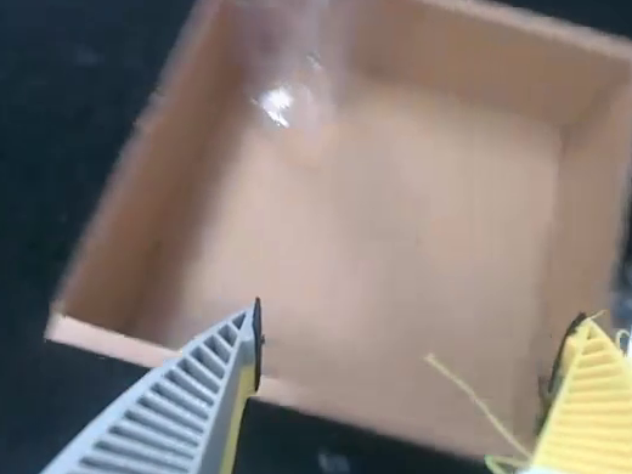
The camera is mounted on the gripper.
spatial distance the spot at pixel (x=0, y=453) to the spot at pixel (x=483, y=308) (mm)	191
Euclidean distance the spot at pixel (x=376, y=304) to the spot at pixel (x=120, y=425) (mm)	148
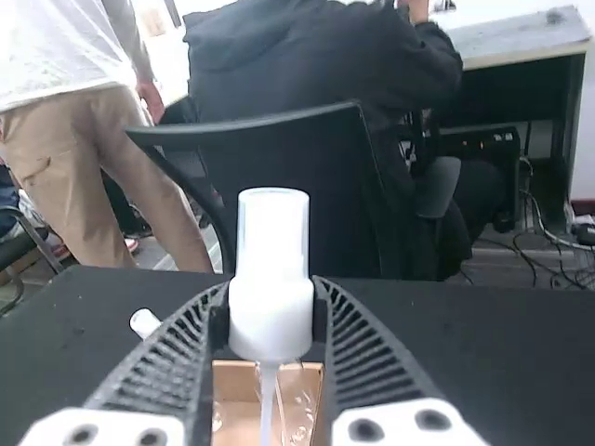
spatial distance the spot at pixel (x=160, y=203) to the chair at (x=280, y=176) (mm)	627
Euclidean distance the spot at pixel (x=512, y=303) to the spot at pixel (x=192, y=254) (mm)	1012
